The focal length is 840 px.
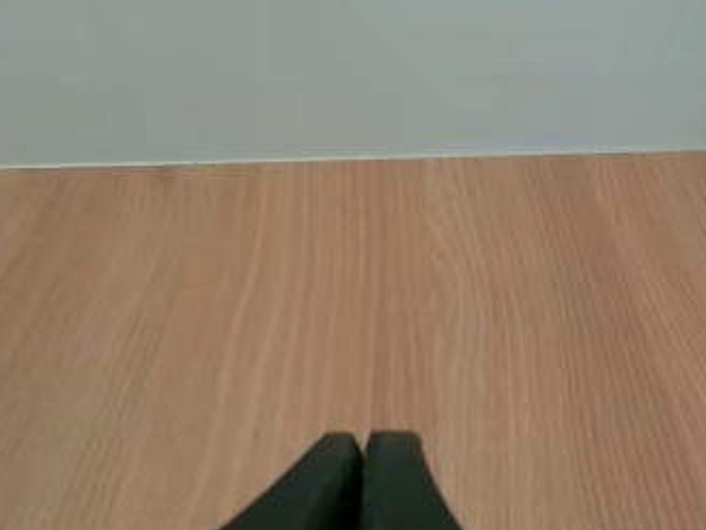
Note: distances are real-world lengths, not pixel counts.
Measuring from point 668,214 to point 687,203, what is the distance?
1.6 centimetres

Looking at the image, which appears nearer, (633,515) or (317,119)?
(633,515)

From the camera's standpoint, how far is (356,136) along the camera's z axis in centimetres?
43.2

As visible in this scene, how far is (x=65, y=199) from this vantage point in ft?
1.387

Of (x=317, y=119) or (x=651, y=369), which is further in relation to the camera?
(x=317, y=119)

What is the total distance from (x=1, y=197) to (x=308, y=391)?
0.210m

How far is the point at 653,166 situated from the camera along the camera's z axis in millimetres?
416

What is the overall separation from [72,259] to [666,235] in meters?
0.266

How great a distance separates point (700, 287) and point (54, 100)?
12.50 inches

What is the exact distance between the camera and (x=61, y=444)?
0.298m

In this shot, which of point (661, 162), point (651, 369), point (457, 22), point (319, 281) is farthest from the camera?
point (661, 162)

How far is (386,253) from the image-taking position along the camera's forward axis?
1.224ft

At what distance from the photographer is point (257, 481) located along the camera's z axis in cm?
27.8

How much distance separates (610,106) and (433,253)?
0.130m

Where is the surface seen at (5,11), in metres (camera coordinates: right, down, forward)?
(-0.157, -0.116, 0.398)

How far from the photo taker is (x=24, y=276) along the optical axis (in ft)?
1.230

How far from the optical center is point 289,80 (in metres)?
0.413

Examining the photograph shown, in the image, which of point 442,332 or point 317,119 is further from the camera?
point 317,119

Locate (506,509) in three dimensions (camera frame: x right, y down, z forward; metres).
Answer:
(0.048, 0.077, 0.260)

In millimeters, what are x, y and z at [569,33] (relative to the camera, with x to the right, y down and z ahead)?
(104, -112, 390)

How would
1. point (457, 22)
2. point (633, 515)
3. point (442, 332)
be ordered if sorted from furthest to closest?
point (457, 22) > point (442, 332) > point (633, 515)

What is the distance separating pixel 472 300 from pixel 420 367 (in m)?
0.044

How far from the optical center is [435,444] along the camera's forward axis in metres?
0.283
